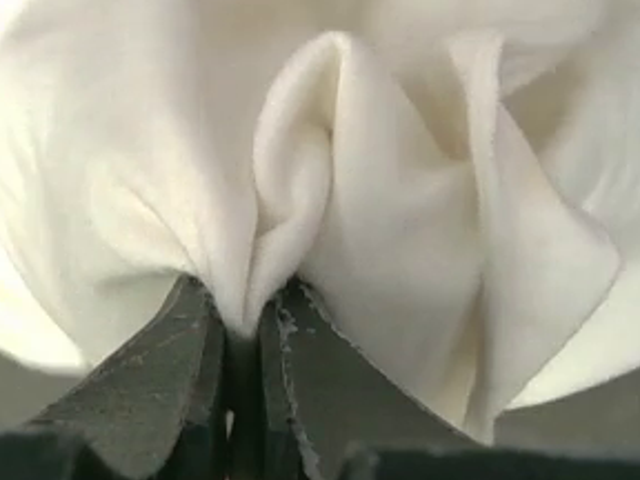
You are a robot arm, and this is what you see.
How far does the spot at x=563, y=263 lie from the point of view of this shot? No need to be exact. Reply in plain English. The spot at x=563, y=263 lies at roughly 0.16 meters from the camera.
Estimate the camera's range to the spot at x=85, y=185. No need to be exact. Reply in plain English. The range from the camera to the spot at x=85, y=185 is 0.14 meters.
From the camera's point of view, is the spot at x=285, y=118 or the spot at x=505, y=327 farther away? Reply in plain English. Comparing how far the spot at x=505, y=327 and the spot at x=285, y=118 are from the camera, the farther is the spot at x=505, y=327.
